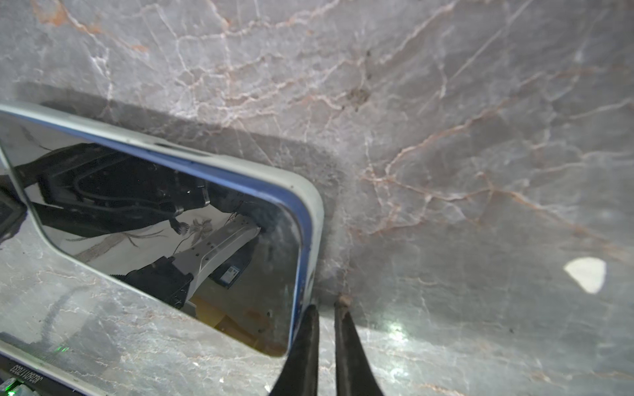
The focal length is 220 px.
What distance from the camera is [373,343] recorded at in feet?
0.323

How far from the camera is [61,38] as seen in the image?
0.278ft

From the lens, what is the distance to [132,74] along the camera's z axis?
0.269ft

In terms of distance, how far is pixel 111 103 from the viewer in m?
0.090

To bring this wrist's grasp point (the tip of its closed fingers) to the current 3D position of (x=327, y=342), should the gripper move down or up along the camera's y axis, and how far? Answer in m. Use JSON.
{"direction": "down", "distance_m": 0.017}

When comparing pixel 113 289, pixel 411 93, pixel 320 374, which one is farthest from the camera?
pixel 113 289

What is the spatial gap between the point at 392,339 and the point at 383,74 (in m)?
0.096

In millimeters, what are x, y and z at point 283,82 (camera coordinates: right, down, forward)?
(-13, -31, 69)

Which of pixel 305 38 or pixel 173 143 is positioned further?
pixel 173 143

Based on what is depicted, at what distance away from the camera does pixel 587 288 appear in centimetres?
6.7

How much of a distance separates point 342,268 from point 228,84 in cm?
7.4

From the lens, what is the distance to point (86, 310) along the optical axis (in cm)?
16.4

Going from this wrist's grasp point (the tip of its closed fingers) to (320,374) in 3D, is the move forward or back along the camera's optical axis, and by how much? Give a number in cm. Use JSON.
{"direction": "forward", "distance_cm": 2.2}

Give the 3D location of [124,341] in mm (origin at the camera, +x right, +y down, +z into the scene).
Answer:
(-148, 105, 166)

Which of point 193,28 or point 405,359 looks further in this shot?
point 405,359

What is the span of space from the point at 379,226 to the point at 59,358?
1.121 ft

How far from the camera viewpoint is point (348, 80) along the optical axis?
6.4 centimetres

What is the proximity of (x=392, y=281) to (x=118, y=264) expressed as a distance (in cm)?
12.5

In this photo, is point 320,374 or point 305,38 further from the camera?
point 320,374

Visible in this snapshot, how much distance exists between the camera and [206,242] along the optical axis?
0.310 ft

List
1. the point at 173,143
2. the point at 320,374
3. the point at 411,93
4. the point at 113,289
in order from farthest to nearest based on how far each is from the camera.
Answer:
the point at 113,289, the point at 320,374, the point at 173,143, the point at 411,93

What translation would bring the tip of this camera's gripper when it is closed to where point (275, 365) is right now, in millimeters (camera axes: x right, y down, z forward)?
(-27, 42, 31)

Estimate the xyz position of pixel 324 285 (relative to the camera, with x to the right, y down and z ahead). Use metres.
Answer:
(0.000, 0.038, 0.094)

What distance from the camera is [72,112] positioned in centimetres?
9.7

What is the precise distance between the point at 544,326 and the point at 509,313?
0.43 inches

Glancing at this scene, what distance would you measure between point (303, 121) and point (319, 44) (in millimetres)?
21

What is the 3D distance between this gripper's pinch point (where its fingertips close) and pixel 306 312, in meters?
0.012
